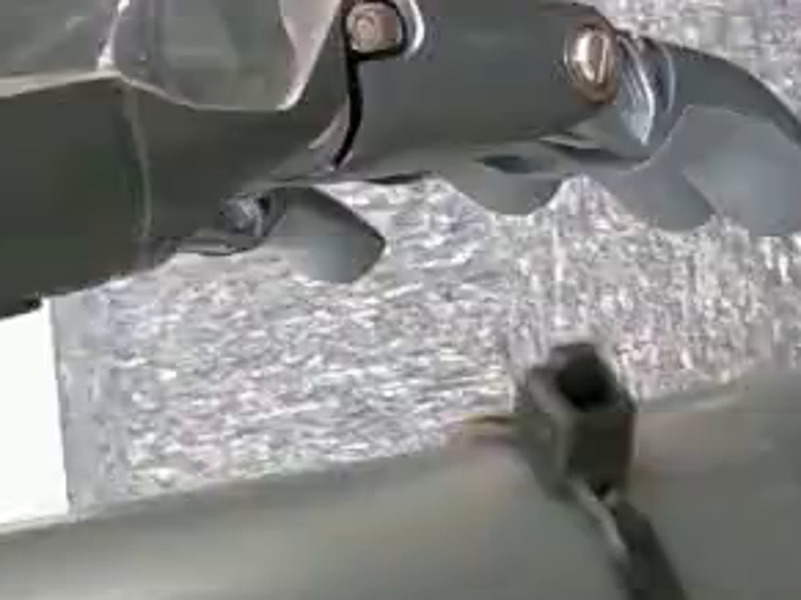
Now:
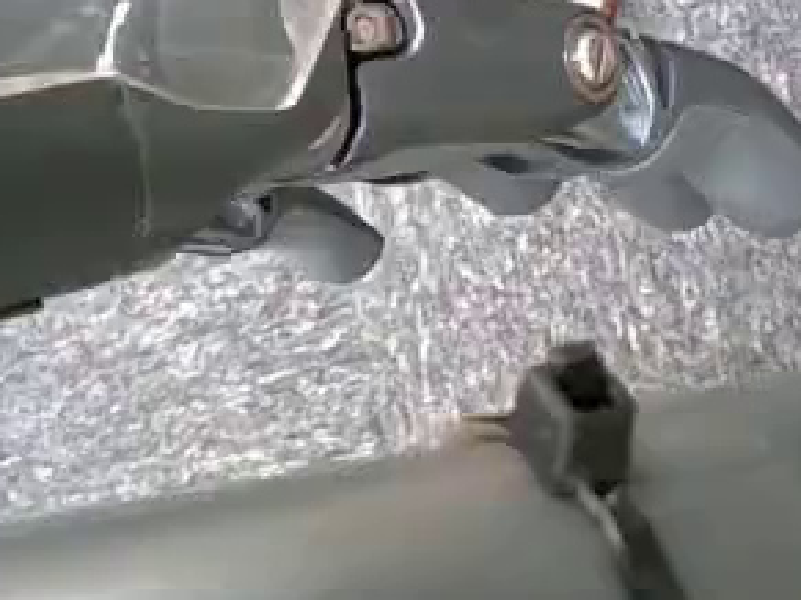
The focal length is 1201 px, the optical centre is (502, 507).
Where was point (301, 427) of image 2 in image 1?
[426, 345]
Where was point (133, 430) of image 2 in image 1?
[256, 337]
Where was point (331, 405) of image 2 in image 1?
[458, 324]
